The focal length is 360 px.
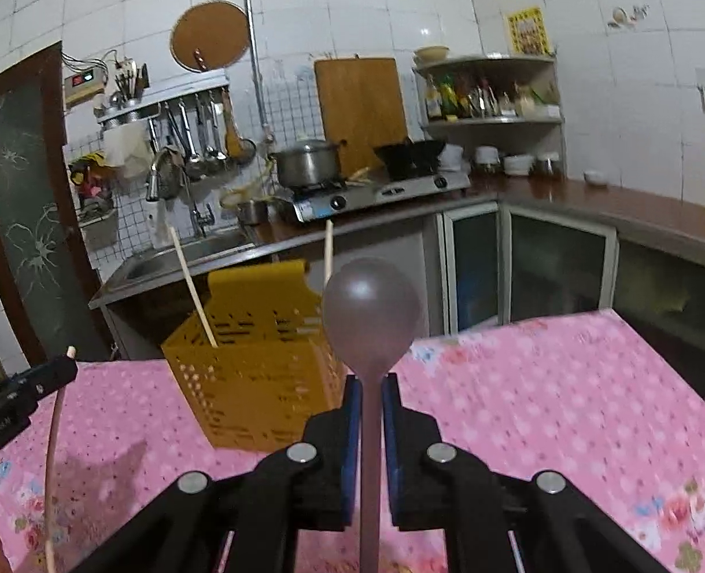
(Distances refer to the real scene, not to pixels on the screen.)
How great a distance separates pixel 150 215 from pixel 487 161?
5.406 ft

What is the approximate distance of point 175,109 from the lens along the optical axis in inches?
47.82

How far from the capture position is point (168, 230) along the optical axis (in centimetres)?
137.6

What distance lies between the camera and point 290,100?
144.8 centimetres

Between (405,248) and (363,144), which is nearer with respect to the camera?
(405,248)

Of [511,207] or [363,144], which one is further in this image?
[363,144]

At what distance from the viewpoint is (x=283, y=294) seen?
1.086 ft

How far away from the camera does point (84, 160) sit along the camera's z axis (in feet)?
3.43

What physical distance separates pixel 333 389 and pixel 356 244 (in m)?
0.94

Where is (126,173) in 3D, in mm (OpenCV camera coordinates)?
(-906, -448, 1165)

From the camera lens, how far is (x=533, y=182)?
1.47 metres

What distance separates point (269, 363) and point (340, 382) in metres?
0.08

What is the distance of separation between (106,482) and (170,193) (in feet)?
4.36

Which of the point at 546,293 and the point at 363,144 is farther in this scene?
the point at 363,144

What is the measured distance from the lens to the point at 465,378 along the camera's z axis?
378mm

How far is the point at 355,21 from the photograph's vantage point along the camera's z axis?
4.658 ft

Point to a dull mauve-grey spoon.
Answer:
[371, 309]

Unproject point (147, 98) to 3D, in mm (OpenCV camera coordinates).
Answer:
(-861, -779, 1150)
